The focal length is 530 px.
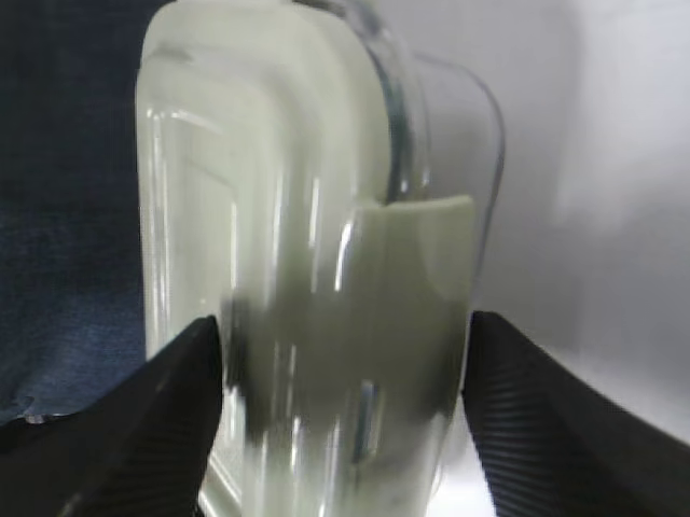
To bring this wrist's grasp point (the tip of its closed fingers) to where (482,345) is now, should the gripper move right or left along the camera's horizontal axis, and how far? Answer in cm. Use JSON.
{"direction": "right", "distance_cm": 2.8}

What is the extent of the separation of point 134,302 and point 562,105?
18.2 cm

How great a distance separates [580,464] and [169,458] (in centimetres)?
6.2

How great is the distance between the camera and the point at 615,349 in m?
0.114

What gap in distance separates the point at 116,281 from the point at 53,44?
0.093 m

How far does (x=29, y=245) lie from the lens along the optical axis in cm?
19.6

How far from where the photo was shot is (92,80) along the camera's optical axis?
203mm

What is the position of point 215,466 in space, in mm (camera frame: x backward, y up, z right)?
(-143, -61, -36)

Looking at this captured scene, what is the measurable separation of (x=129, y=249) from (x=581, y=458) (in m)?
0.194

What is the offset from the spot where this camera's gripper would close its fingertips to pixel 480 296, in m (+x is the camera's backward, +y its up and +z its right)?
(-0.019, 0.010, 0.036)

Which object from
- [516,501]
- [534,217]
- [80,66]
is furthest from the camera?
[80,66]

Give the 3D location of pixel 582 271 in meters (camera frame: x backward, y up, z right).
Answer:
(-0.118, -0.007, 0.052)

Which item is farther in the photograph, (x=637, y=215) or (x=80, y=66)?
(x=80, y=66)

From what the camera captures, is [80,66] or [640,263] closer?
[640,263]

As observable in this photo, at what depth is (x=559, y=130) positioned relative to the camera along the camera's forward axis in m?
0.117

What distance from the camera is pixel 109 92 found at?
206 mm

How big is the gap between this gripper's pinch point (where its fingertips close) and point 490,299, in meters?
0.043

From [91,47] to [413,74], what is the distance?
0.430 feet

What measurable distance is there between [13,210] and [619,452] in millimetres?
203

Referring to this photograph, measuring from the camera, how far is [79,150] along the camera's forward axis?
0.203 m

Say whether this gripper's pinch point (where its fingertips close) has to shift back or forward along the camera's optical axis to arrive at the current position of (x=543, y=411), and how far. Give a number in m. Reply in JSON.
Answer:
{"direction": "back", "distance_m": 0.040}

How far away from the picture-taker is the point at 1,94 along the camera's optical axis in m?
0.188

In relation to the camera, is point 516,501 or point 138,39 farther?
point 138,39

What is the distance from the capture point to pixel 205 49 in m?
0.116

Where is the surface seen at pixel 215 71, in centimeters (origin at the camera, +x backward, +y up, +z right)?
(-11.2, 3.5, -2.8)

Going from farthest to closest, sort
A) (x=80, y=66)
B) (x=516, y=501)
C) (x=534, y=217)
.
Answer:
(x=80, y=66) > (x=534, y=217) > (x=516, y=501)

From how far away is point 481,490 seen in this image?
0.495 feet
